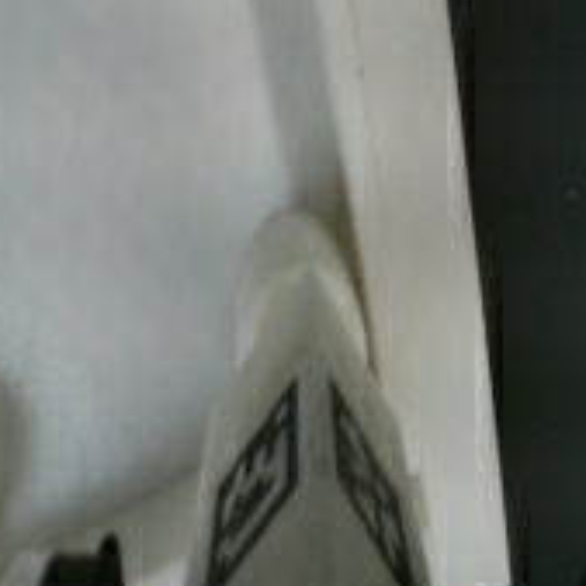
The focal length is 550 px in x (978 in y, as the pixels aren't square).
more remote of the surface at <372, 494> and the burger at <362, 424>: no burger visible
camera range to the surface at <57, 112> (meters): 0.15
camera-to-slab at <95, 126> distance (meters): 0.15
